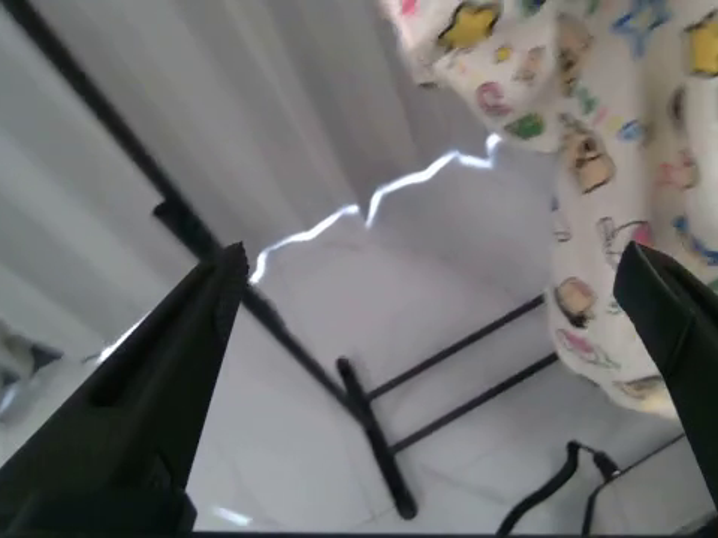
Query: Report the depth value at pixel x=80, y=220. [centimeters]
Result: 125.6 cm
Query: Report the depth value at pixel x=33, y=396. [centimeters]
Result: 149.6 cm
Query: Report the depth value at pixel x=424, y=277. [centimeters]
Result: 132.0 cm
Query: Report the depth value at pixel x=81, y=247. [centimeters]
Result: 130.8 cm
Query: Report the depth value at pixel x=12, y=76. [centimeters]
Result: 100.0 cm
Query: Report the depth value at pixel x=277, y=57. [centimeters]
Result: 116.4 cm
